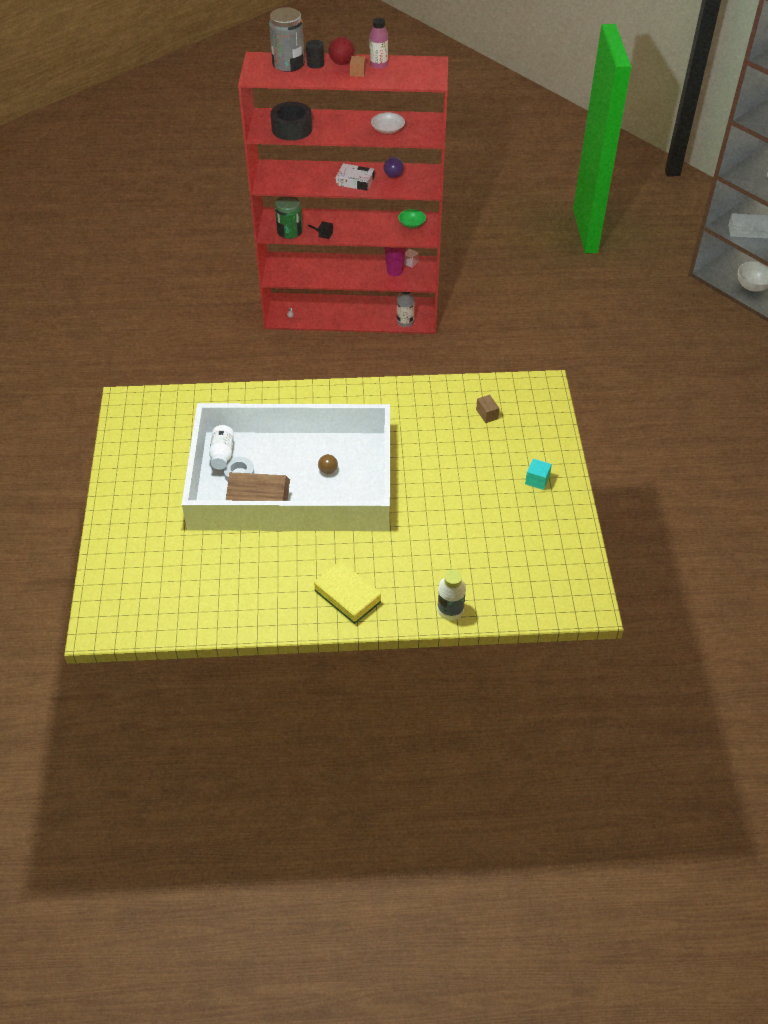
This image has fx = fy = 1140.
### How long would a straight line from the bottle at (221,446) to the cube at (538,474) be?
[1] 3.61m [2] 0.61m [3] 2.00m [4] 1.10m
[2] 0.61m

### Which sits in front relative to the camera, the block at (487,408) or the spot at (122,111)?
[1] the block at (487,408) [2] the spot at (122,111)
[1] the block at (487,408)

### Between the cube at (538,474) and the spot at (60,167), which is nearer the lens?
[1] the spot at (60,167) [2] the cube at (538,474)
[2] the cube at (538,474)

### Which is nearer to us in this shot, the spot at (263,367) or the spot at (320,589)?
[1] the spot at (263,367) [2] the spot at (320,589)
[2] the spot at (320,589)

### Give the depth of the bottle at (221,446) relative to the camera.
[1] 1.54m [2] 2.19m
[2] 2.19m

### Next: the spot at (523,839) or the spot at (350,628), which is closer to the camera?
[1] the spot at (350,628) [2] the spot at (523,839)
[1] the spot at (350,628)

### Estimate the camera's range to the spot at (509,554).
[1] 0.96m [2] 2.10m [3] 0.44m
[2] 2.10m

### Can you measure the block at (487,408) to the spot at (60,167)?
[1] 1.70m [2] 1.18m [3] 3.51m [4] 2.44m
[4] 2.44m

